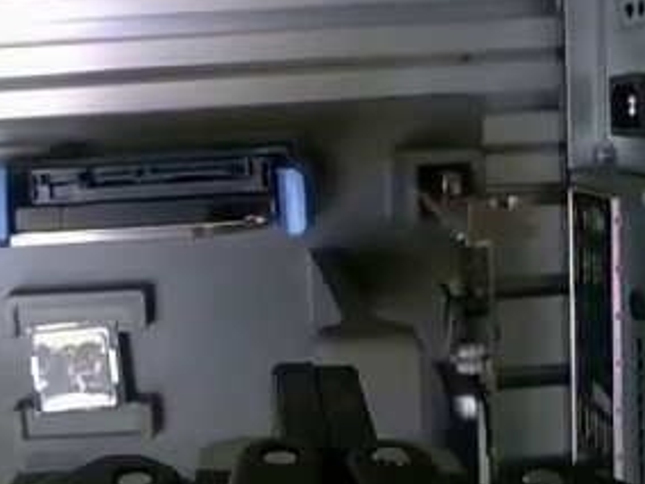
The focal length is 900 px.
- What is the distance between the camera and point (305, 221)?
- Around 21.6 centimetres.
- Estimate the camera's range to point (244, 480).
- Roughly 11.4 centimetres from the viewpoint.
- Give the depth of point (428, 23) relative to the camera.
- The depth is 37.4 centimetres.
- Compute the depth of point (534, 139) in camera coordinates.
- Somewhere near 38.5 centimetres.
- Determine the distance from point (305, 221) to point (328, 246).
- Best guess: 16.2 centimetres.
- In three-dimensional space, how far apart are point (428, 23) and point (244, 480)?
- Somewhere around 29.2 centimetres.
